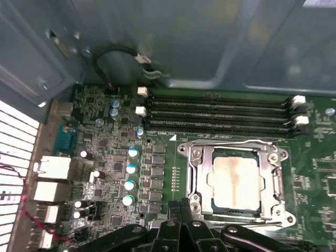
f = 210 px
nearer the camera? the point at 138,227 or the point at 41,180
point at 138,227
Farther one, the point at 319,112 or the point at 276,18?
point at 319,112
How much distance lies between the point at 258,133 and the cpu cover @ 236,152, point to point? Give it in cm.
3.0
i need the depth for the cpu cover @ 236,152
Give it in cm.
19.2
How much farther from the viewer is the point at 258,133 than the point at 208,42? Give it in cm.
4.3
